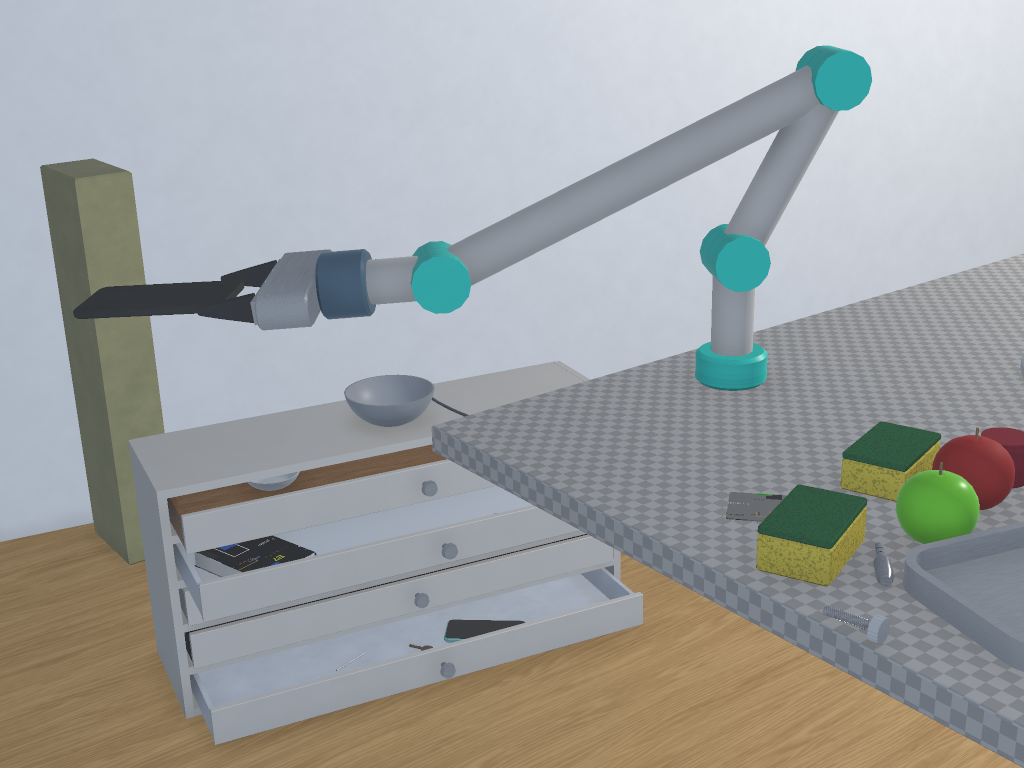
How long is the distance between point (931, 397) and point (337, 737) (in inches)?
49.50

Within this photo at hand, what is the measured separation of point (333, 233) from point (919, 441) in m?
2.089

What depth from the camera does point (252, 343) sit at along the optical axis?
3.048 m

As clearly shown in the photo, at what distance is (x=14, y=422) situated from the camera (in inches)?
112.74

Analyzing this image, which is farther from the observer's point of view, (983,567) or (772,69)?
(772,69)

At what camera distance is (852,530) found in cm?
102.0

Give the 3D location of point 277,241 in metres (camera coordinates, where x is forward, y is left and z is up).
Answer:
(3.001, 0.540, 0.328)

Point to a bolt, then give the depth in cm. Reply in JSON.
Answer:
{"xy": [872, 626], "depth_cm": 90.5}

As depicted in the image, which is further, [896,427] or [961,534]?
[896,427]

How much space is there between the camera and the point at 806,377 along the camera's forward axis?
142.7 centimetres

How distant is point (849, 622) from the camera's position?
0.924m

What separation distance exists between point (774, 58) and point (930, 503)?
263.1 centimetres

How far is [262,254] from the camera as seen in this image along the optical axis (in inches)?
117.89

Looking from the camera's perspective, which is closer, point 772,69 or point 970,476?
point 970,476

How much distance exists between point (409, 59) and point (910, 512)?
7.298 feet

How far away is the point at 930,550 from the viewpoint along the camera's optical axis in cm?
99.8

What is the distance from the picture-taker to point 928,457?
3.790ft

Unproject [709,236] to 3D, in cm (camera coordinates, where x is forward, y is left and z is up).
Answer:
(139.0, -21.1, 15.7)

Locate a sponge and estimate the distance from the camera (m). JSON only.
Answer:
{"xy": [811, 534], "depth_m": 0.988}
